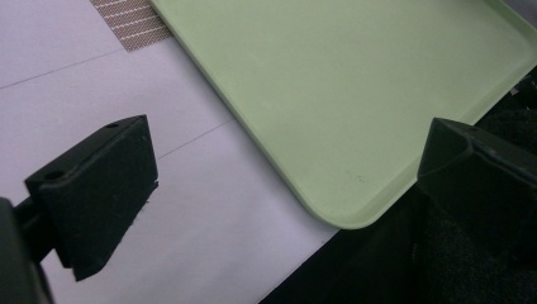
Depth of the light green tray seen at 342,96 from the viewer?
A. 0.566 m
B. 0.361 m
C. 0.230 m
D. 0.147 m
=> C
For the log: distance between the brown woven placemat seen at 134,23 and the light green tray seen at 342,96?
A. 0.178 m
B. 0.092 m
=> A
